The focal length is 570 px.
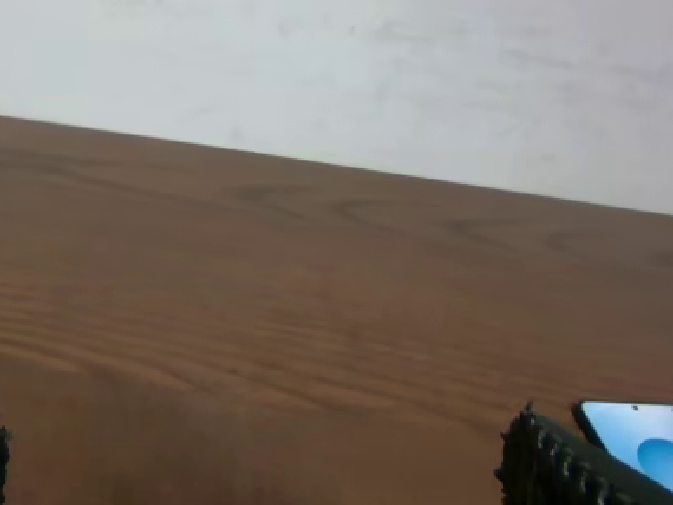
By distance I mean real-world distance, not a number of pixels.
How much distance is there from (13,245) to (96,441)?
19.4 cm

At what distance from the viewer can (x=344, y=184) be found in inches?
22.87

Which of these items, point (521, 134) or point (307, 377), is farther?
point (521, 134)

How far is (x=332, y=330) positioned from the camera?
38.4 cm

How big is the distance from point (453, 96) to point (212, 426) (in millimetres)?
427

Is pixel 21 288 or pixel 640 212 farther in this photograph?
pixel 640 212

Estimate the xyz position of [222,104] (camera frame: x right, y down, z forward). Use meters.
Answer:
(-0.120, -0.155, 0.579)

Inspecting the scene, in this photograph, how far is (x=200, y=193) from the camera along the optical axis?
50.9cm

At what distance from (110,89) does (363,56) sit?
26.4 cm

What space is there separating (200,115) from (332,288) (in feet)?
0.903

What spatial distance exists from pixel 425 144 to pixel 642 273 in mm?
233

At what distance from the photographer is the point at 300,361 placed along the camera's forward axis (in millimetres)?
351

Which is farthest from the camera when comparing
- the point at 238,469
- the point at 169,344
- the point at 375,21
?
the point at 375,21

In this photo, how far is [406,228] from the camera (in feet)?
1.723

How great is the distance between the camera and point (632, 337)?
1.473ft

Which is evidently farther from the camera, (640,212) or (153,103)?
(640,212)

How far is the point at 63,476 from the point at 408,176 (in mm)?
469

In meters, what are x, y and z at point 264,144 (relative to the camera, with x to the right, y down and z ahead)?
(-0.079, -0.117, 0.605)

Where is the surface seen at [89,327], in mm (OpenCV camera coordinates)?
(-154, 47, 336)

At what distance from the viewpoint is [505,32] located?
558 millimetres

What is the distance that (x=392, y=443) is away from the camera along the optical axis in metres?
0.314

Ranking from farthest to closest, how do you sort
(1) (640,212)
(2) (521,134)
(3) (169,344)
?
(1) (640,212) > (2) (521,134) > (3) (169,344)

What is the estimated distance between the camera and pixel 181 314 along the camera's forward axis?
363 mm
